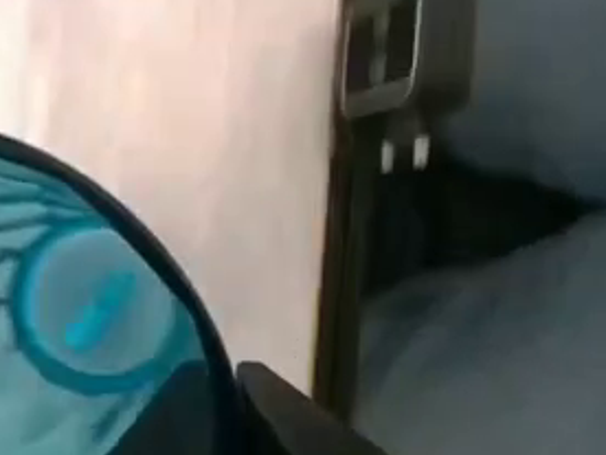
Quick sanity check: the surface at <69, 117> more than 20 centimetres out from the camera? Write 1 for yes and 0 for no.
Answer: 1
Depth to the surface at <167, 425>, please.
Answer: Approximately 7.9 centimetres.
i need the depth for the surface at <350, 170>
Answer: Approximately 28.4 centimetres.
Given 11 centimetres, is the surface at <161, 64> nearer the camera than that? Write 1 for yes and 0 for no.
Answer: 0
In three-dimensional space, how far apart are the surface at <293, 108> and the surface at <350, 170>?
Answer: Approximately 3.3 centimetres.
